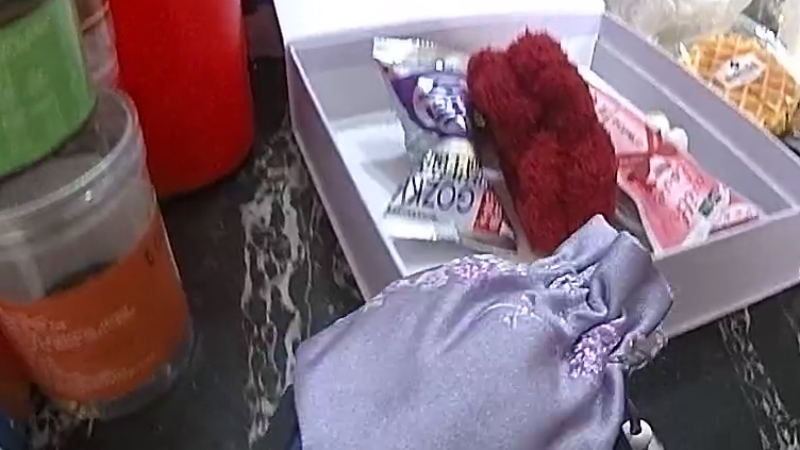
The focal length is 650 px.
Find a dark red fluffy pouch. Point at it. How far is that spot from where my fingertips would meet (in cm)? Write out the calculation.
Where the fingertips would meet: pixel (436, 404), depth ≈ 13.1 cm
Dark red fluffy pouch: pixel (542, 143), depth ≈ 29.2 cm
Ahead = object depth − fingertip depth = 29.2 − 13.1 = 16.1 cm
Right of the fingertips ≈ 4.7 cm
Down from the fingertips ≈ -7.6 cm
Straight-line distance = √(ahead² + right² + down²) = √(16.1² + 4.7² + (-7.6)²) = 18.4 cm
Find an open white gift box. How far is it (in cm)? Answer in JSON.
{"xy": [744, 269], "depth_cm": 28.0}
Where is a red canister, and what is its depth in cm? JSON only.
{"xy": [176, 36], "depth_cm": 28.7}
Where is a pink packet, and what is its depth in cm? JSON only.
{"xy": [666, 175], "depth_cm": 32.3}
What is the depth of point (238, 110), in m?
0.349
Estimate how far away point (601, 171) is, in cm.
28.3
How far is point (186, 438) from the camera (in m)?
0.236
